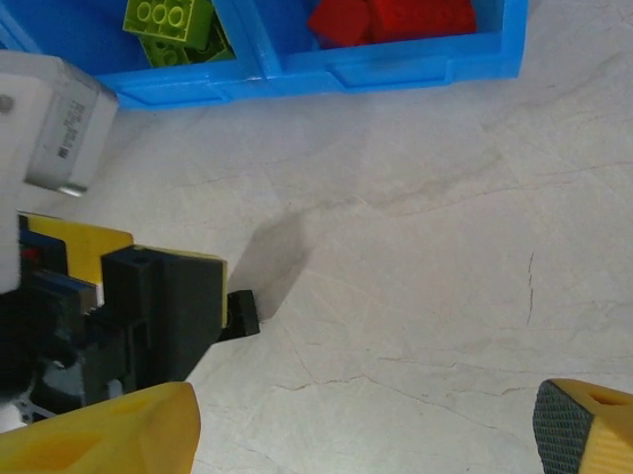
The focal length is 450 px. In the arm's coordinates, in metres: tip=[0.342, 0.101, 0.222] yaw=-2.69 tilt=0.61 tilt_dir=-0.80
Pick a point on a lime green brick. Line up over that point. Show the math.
Lime green brick: pixel (163, 15)
Going straight down, the gripper lands at: (433, 326)
Offset right in the image ≈ -0.182 m
Offset up in the image ≈ 0.221 m
Image right, in the arm's axes = (cos(yaw), sin(yaw)) = (cos(-2.69), sin(-2.69)) = (-0.900, -0.436)
Image up, in the arm's axes = (-sin(yaw), cos(yaw)) = (0.436, -0.900)
Move = offset right × image right + offset up × image up = -0.182 × (-0.900, -0.436) + 0.221 × (0.436, -0.900) = (0.260, -0.120) m
Goal = tip + move = (0.342, 0.101) + (0.260, -0.120) = (0.602, -0.019) m
Distance to move = √(0.260² + (-0.120)²) = 0.286 m
Lined up to begin with (within 0.02 m)? 0.286 ≥ 0.02, so no
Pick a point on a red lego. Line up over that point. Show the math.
Red lego: pixel (407, 11)
Going straight down, the gripper lands at: (433, 326)
Offset right in the image ≈ -0.007 m
Offset up in the image ≈ 0.190 m
Image right, in the arm's axes = (cos(yaw), sin(yaw)) = (cos(-2.69), sin(-2.69)) = (-0.900, -0.436)
Image up, in the arm's axes = (-sin(yaw), cos(yaw)) = (0.436, -0.900)
Move = offset right × image right + offset up × image up = -0.007 × (-0.900, -0.436) + 0.190 × (0.436, -0.900) = (0.089, -0.168) m
Goal = tip + move = (0.342, 0.101) + (0.089, -0.168) = (0.431, -0.067) m
Distance to move = √(0.089² + (-0.168)²) = 0.190 m
Lined up to begin with (within 0.02 m)? 0.190 ≥ 0.02, so no
